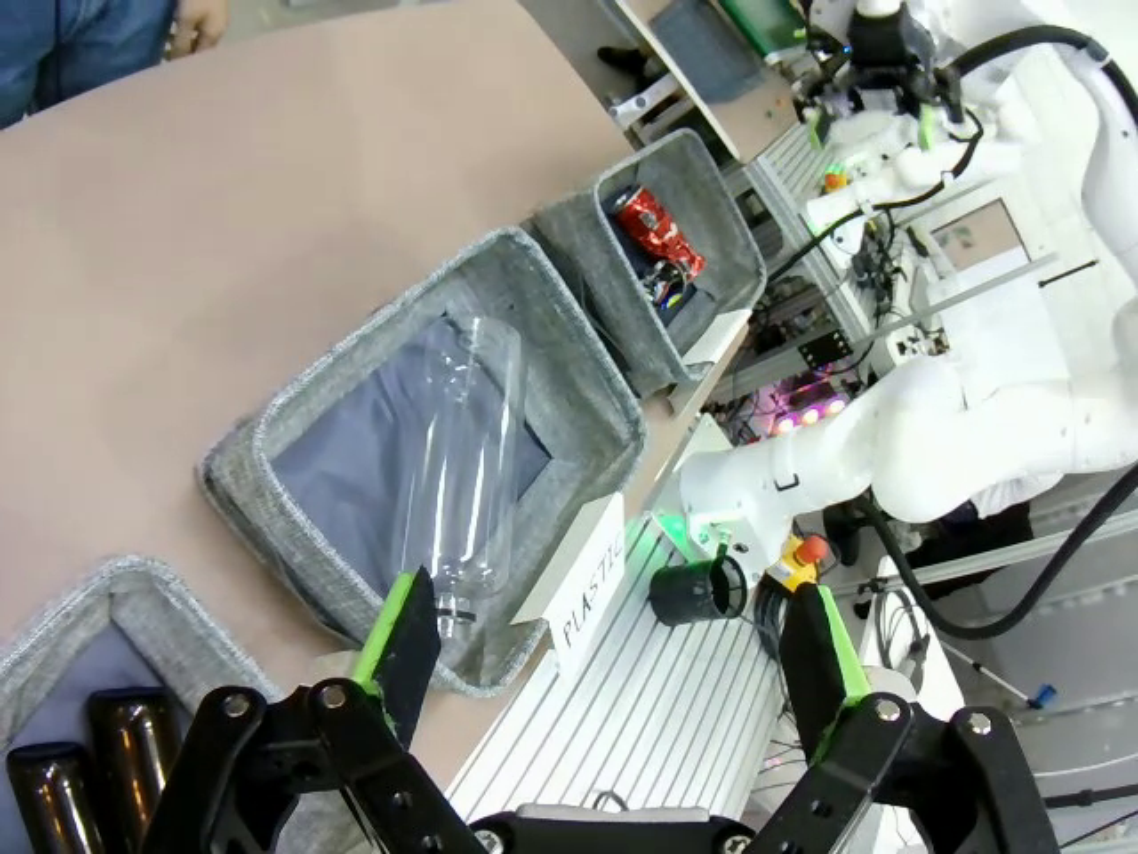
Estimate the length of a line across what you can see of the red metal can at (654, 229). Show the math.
True size: about 13.5 cm
Edges: (620, 195), (698, 273)
Size in pixels = sqrt((698 - 620)^2 + (273 - 195)^2) = 110 px
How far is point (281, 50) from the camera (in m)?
0.50
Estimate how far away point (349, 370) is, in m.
0.44
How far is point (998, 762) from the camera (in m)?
0.08
